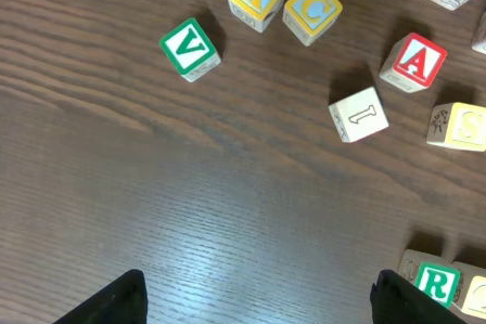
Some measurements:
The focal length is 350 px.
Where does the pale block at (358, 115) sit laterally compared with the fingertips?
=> 2.8 inches to the right.
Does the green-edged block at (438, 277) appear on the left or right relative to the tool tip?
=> Right.
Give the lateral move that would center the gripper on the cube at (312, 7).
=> 1.5 inches to the right.
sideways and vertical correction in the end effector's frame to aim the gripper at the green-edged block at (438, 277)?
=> 5.2 inches to the right, 4.4 inches down.
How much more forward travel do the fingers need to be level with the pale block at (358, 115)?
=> 6.5 inches.
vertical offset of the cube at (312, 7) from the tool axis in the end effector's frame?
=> 2.5 inches up.
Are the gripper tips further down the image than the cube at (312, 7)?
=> Yes.
